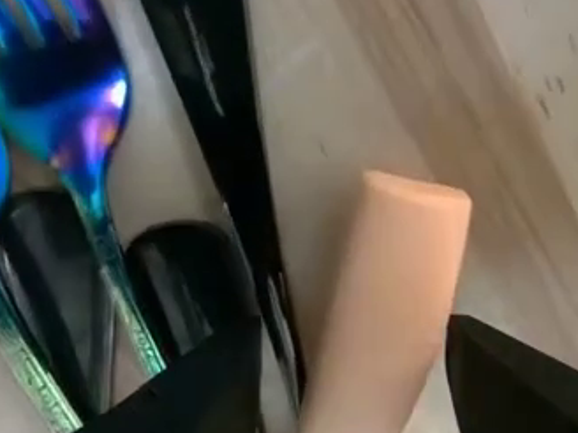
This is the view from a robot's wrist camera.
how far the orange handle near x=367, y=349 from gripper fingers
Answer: 0.4in.
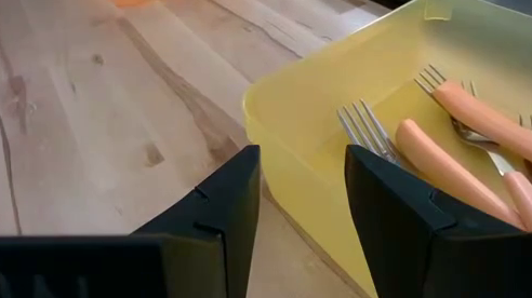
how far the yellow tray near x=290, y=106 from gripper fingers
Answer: 3.6in.
